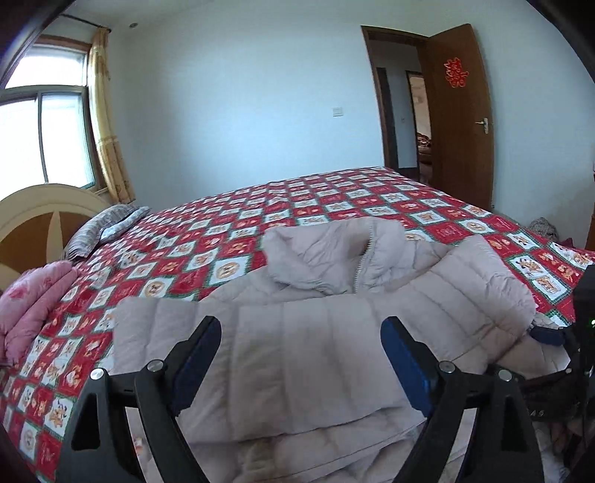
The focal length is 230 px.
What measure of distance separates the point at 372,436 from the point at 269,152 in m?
2.227

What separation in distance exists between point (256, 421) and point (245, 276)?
0.784 feet

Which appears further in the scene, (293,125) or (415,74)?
(415,74)

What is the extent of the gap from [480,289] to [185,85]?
2.537 meters

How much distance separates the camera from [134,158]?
1.777m

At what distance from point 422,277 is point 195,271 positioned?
438mm

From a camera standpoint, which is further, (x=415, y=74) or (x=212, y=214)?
(x=415, y=74)

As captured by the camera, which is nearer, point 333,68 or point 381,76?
point 333,68

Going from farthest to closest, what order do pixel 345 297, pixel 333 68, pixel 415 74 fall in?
pixel 415 74, pixel 333 68, pixel 345 297

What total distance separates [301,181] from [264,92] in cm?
129.7

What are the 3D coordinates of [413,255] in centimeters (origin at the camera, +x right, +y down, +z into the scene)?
(19.2, -0.1, 35.3)

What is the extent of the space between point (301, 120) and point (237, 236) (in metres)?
1.822

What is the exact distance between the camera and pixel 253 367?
204 mm

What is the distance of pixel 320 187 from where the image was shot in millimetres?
990

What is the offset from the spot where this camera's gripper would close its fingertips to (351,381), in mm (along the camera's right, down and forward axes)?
(46, 77, 46)

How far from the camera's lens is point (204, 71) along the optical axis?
4.998ft

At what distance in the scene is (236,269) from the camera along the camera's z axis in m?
0.445

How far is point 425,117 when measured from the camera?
328.1cm

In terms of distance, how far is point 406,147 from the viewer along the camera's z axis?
361.9 cm

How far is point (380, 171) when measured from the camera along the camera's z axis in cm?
111.5

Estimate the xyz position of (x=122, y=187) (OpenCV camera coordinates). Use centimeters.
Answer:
(-143.2, -55.3, 138.5)

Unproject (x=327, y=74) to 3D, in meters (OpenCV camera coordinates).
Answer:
(0.270, -1.760, 1.698)

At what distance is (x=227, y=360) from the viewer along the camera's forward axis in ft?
0.708

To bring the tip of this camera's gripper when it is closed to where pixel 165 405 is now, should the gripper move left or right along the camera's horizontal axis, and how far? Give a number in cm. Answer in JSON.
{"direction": "left", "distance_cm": 3.9}

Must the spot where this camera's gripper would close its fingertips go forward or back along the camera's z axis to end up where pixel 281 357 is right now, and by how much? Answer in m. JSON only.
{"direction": "forward", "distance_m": 0.081}

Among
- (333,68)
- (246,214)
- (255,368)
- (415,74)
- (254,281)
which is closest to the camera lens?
(255,368)

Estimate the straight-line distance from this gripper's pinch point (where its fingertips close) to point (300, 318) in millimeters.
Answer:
128
